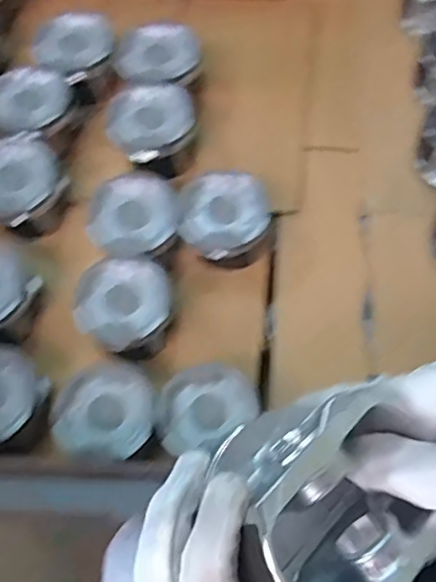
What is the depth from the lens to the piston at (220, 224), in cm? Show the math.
Edge pixels: (179, 217), (273, 217)
Actual size across the view: about 10.0 cm
Apparent size = 273 - 179 = 94 px
Focal length: about 610 px
Depth = focal length * actual size / apparent size = 610 * 10.0 / 94 = 64.9 cm
